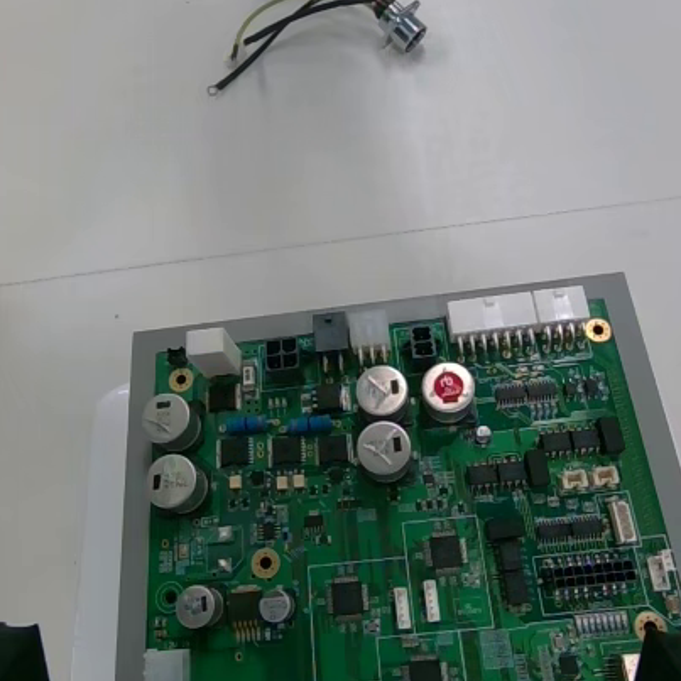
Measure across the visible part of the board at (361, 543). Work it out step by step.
Actual size ~ 17.4 cm
Endpoints: (149, 566), (660, 512)
Size in the image = sqrt((660 - 149)**2 + (566 - 512)**2) = 514 px
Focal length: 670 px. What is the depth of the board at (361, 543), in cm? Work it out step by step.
Depth = focal length * actual size / size in the image = 670 * 17.4 / 514 = 22.7 cm
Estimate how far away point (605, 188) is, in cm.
43.4
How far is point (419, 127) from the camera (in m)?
0.475
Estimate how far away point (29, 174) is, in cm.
49.5
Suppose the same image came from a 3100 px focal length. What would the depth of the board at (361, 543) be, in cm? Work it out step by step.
Depth = focal length * actual size / size in the image = 3100 * 17.4 / 514 = 104.9 cm
